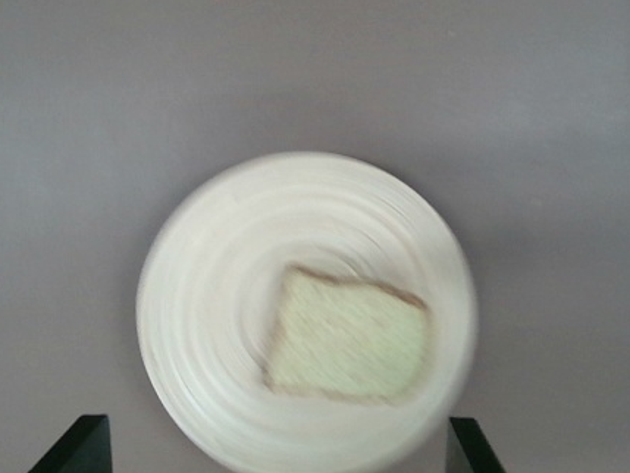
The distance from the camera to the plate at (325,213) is 53.2 centimetres.
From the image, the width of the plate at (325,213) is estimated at 31.6 centimetres.
